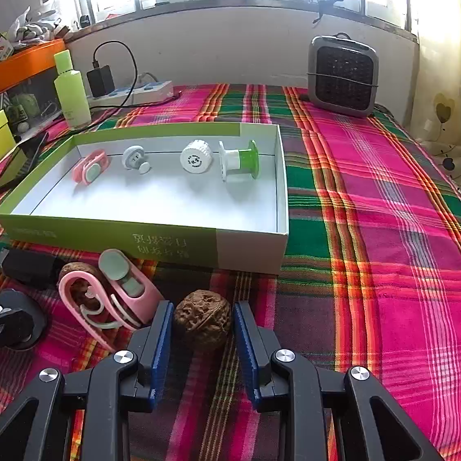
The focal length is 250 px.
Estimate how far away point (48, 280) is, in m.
0.14
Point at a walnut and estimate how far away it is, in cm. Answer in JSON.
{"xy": [203, 318], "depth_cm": 10.9}
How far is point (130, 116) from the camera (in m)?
0.38
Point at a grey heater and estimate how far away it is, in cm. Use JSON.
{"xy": [342, 77], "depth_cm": 27.9}
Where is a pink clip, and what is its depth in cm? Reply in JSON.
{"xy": [90, 167], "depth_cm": 23.5}
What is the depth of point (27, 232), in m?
0.18
